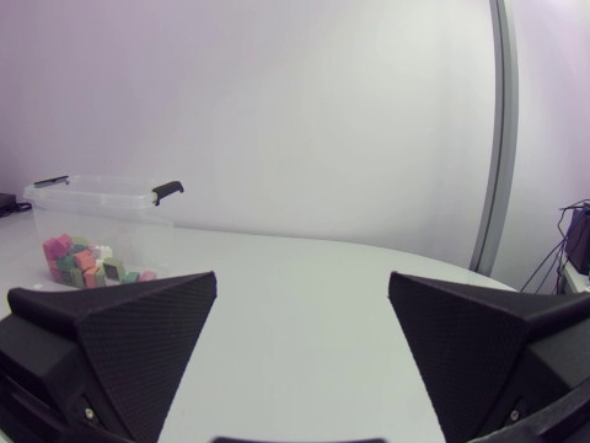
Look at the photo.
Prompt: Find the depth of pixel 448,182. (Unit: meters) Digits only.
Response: 0.800

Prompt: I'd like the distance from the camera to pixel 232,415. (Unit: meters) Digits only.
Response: 0.228

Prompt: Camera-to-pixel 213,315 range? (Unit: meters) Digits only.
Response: 0.399

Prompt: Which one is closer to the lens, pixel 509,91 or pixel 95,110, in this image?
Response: pixel 509,91

